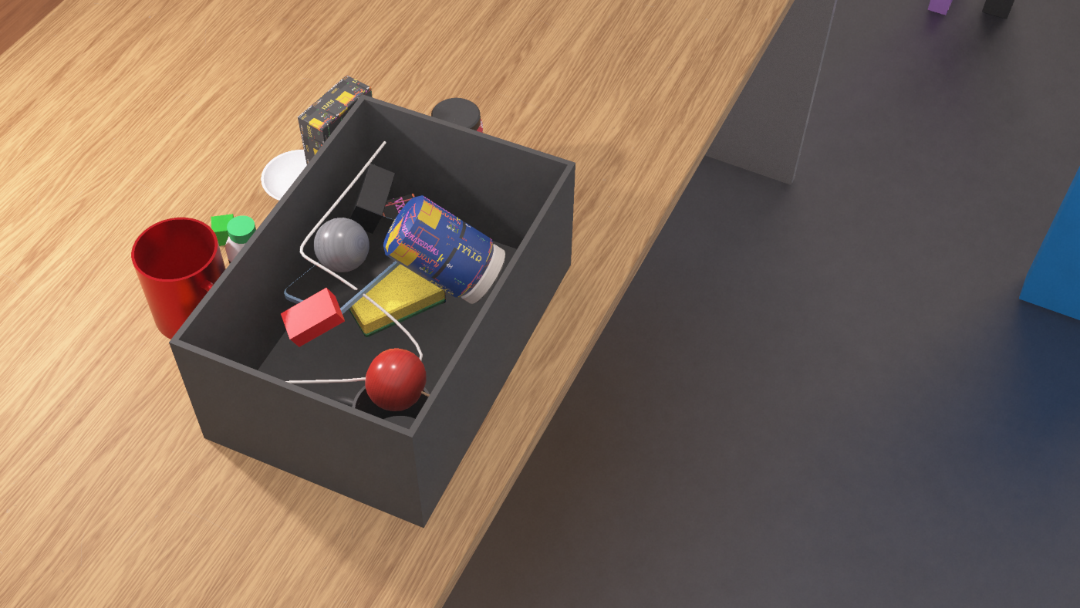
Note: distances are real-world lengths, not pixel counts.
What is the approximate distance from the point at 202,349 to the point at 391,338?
26.7 centimetres

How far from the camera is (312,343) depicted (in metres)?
1.410

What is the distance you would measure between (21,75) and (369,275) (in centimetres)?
68.2

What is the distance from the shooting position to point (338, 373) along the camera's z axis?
1.385 metres

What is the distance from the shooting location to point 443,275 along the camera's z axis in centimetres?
129.1

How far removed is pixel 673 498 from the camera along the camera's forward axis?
206.1 cm

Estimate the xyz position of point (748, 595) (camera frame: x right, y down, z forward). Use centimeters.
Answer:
(32.3, 45.1, 195.7)

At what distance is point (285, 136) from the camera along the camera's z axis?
63.65 inches

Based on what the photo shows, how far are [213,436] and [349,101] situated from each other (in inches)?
15.70

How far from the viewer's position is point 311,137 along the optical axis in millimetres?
1415

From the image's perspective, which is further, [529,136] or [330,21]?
[330,21]

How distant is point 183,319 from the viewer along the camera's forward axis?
1379 mm

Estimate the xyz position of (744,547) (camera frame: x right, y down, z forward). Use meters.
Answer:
(0.324, 0.387, 2.008)

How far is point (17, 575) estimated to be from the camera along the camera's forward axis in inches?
48.64

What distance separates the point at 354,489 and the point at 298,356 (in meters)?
0.196

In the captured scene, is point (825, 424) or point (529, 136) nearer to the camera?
point (529, 136)

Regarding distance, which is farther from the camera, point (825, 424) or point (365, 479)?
point (825, 424)
